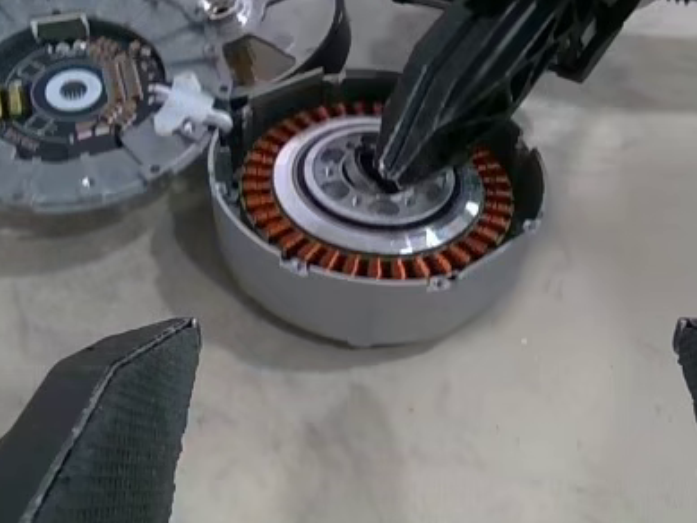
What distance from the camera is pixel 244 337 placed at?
19.5 centimetres

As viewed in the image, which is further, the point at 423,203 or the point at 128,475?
the point at 423,203

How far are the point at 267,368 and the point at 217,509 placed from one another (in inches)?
1.58

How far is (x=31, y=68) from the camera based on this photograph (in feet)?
0.712

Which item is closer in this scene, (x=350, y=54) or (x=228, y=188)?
(x=228, y=188)

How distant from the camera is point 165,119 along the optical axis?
20.7cm

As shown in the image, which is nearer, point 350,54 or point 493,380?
point 493,380

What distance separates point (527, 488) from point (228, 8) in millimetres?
177

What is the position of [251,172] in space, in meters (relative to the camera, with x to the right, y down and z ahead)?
(-0.027, -0.025, 0.203)

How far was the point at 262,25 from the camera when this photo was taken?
0.245 metres

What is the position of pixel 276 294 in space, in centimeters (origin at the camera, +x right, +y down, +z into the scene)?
(-1.9, 0.9, 19.0)

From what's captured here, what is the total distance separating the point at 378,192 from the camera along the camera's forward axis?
0.660ft

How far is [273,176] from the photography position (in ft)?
0.664

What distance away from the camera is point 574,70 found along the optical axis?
225mm

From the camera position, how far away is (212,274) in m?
0.207

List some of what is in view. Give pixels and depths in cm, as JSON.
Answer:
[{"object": "motor housing", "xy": [371, 219], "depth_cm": 19.5}, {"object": "lid", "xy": [56, 88], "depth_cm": 21.3}, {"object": "spoked rotor", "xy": [258, 8], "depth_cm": 24.8}]

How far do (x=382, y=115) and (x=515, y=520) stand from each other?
0.376 ft
